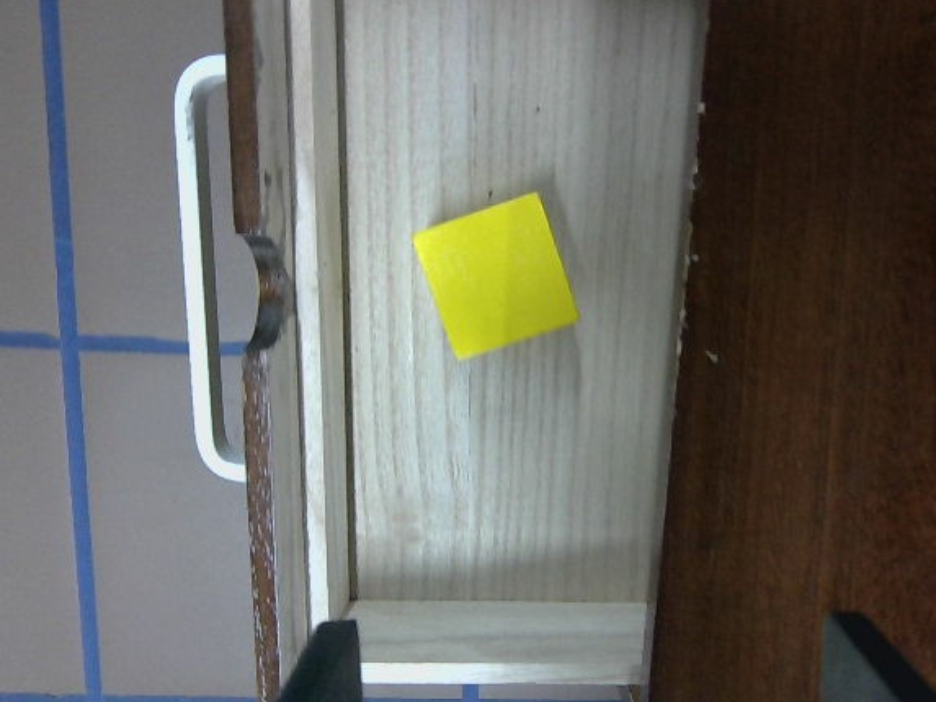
The silver handle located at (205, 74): lateral and vertical shift needed to align the TCP? In centimeters, please. A rough figure will do. Reply in plain English. About 13 cm to the left and 15 cm up.
What distance separates the silver handle from the camera? In centimeters, please. A rough figure will do. Reply in plain English. Looks like 28 cm.
